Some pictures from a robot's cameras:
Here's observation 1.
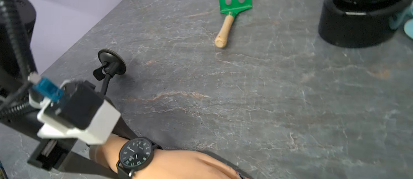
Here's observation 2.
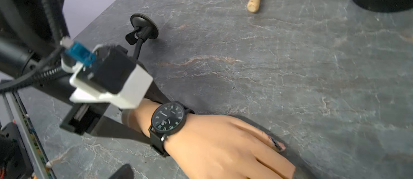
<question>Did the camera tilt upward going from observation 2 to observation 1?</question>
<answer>Yes</answer>
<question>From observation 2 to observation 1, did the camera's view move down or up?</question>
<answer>Up</answer>
